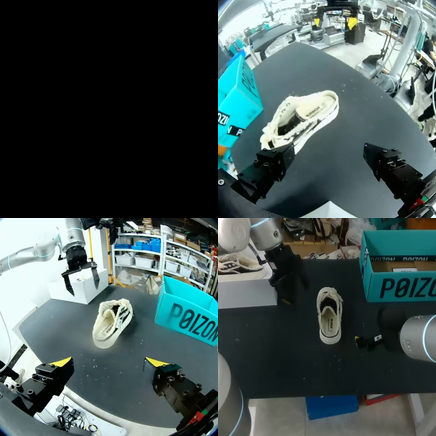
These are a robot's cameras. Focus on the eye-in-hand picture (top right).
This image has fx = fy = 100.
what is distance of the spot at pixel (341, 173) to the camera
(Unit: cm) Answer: The depth is 20 cm.
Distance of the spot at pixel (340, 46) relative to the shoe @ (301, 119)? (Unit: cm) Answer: Approximately 217 cm.
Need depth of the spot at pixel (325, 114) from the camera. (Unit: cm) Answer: Looks like 21 cm.
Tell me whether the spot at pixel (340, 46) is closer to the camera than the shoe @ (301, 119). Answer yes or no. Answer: No
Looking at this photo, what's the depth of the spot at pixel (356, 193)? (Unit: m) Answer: 0.17 m from the camera.
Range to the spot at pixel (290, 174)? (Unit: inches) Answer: I'd say 8 in.
